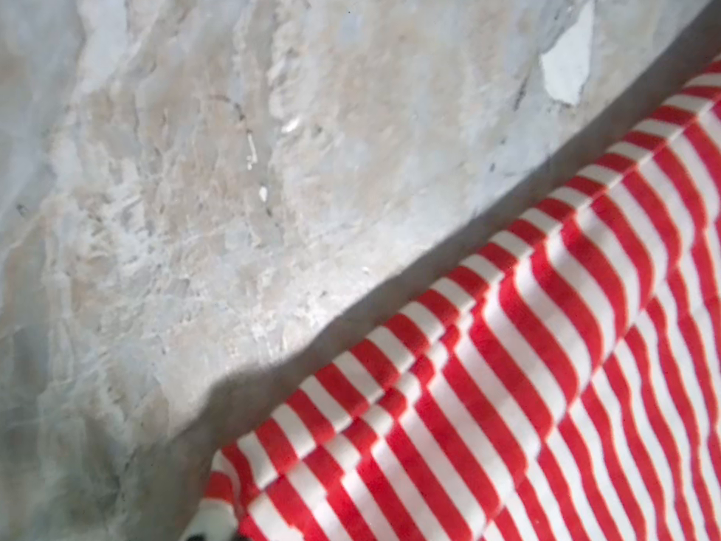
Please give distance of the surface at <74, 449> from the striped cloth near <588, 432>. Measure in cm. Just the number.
13.1
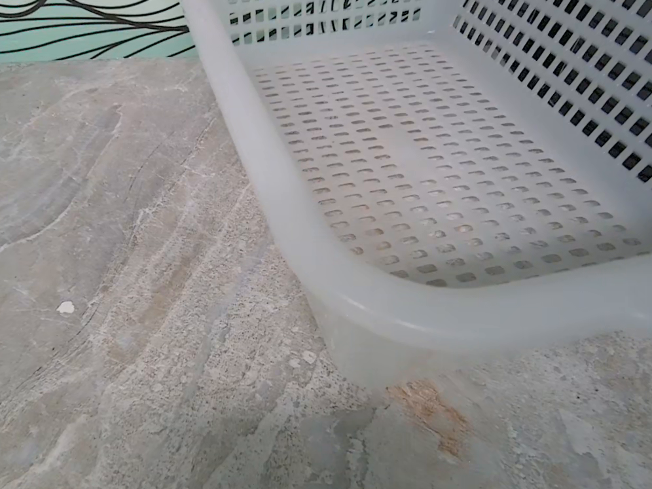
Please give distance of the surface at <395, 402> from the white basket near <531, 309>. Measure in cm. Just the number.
10.3
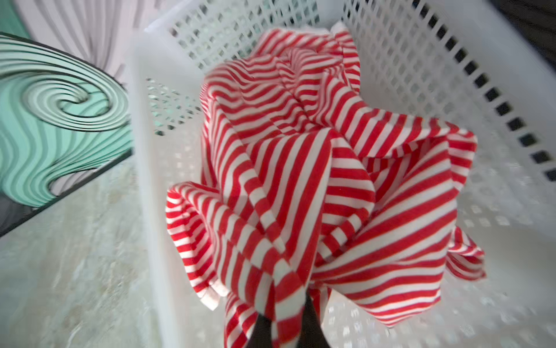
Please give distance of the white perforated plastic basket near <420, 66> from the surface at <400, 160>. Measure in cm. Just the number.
10.4
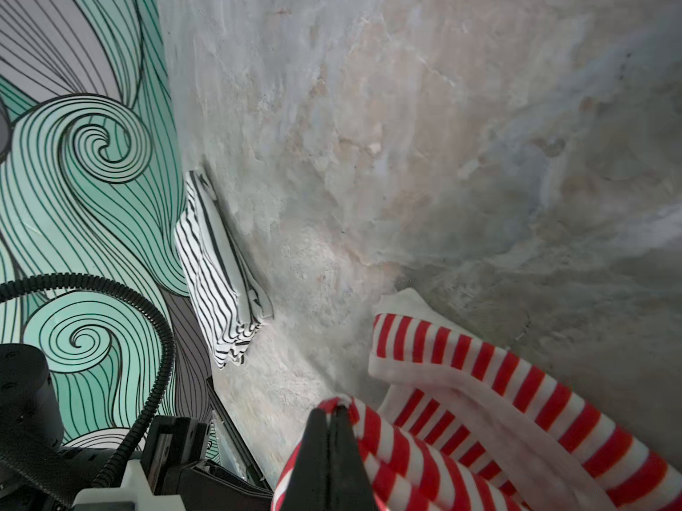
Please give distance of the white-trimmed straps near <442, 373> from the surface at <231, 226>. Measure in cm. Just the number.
26.6
